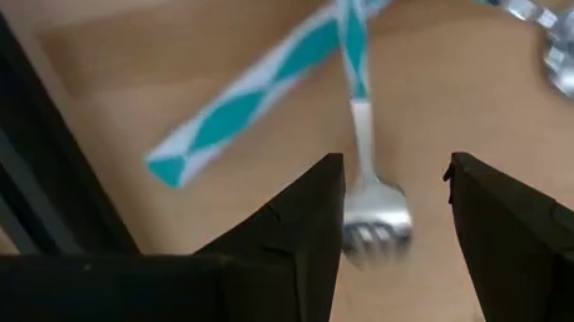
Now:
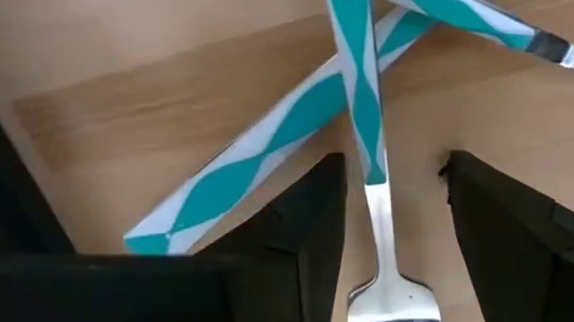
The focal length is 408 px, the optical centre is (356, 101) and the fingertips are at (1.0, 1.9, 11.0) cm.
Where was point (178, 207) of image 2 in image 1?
[194, 131]
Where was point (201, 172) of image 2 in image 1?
[213, 100]
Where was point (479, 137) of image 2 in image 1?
[446, 73]
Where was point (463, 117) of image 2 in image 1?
[433, 56]
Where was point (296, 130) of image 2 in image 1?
[294, 62]
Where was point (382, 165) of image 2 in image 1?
[364, 83]
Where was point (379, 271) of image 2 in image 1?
[360, 172]
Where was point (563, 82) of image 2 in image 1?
[513, 28]
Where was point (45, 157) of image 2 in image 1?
[67, 86]
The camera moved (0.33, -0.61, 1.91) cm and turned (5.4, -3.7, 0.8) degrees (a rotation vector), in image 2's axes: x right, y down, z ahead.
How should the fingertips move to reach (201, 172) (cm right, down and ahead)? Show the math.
Same point in image 1: (213, 100)
Lens distortion: small
Corrected for the turn = (213, 100) rotated by (-5.4, 3.7, -0.8) degrees = (242, 140)
Disparity in x = 242 - 201 = 41 px
Pixels from centre = 242 - 356 = -114 px
Depth = (focal length × move right - pixels from centre × move ahead) / disparity = (408 × 0.33 - (-114) × 1.91) / 41 = (134.64 - (-217.74)) / 41 = 352.38 / 41 = 8.6 cm
Right of the camera = (x - centre x) × depth / focal length = (201 - 356) × 8.6 / 408 = -3.3 cm
Down from the camera = (y - centre y) × depth / focal length = (172 - 101) × 8.6 / 408 = 1.5 cm
From the fingertips = (right, down, depth) - fingertips = (-3.3, 1.5, 8.6) - (1.0, 1.9, 11.0) = (-4.3, -0.4, -2.4) cm
If I closed now, would that point be between the fingertips? maybe
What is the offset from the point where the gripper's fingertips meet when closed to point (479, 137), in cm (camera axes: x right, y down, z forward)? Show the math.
Same point in image 1: (446, 73)
Lens distortion: small
Corrected for the turn = (446, 73) rotated by (-5.4, 3.7, -0.8) degrees = (474, 110)
Disparity in y = 110 - 137 = -27 px
Pixels from centre = 110 - 101 = 9 px
Depth = (focal length × move down - pixels from centre × move ahead) / disparity = (408 × (-0.61) - 9 × 1.91) / (-27) = (-248.88 - 17.19) / (-27) = -266.07 / (-27) = 9.9 cm
Right of the camera = (x - centre x) × depth / focal length = (479 - 356) × 9.9 / 408 = 3.0 cm
Down from the camera = (y - centre y) × depth / focal length = (137 - 101) × 9.9 / 408 = 0.9 cm
From the fingertips = (right, down, depth) - fingertips = (3.0, 0.9, 9.9) - (1.0, 1.9, 11.0) = (2.0, -1.0, -1.1) cm
If I closed now, would that point be between the fingertips? maybe
